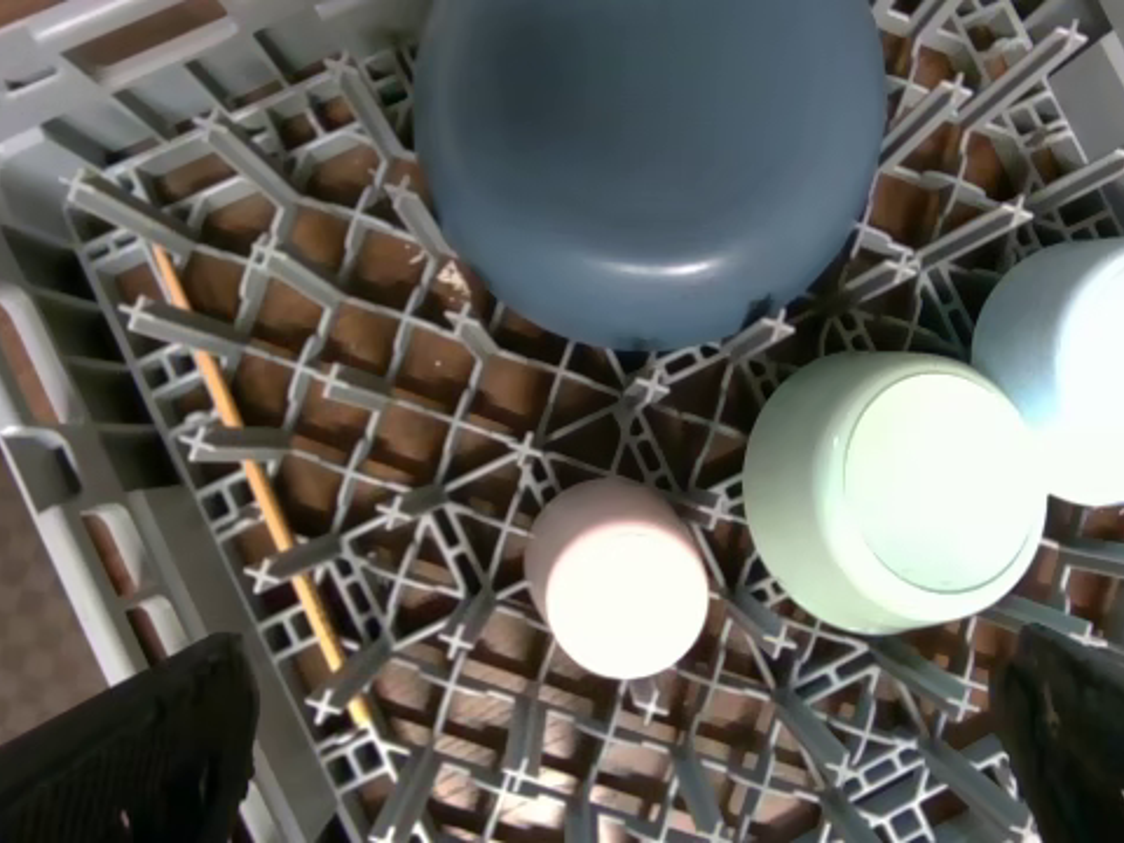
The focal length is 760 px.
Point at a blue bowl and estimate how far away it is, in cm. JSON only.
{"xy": [649, 129], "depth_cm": 28.0}
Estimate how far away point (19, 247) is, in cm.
31.6
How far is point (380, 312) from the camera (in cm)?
35.7
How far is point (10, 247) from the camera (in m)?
0.31
